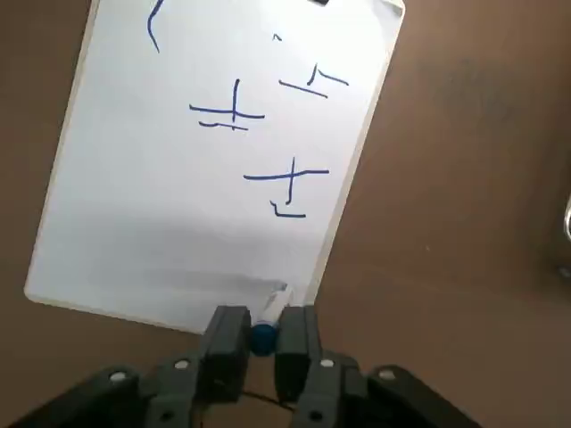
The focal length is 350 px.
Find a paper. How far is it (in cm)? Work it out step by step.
Position in the image: (204, 160)
Edges: (66, 115), (352, 182)
Size in the image = √((352 - 66)² + (182 - 115)²) = 294 px
Actual size ≈ 22.2 cm
Distance = focal length × actual size / size in the image = 350 × 22.2 / 294 = 26.4 cm
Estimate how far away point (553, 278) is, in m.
0.342
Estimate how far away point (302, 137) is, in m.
0.277
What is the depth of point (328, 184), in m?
0.287
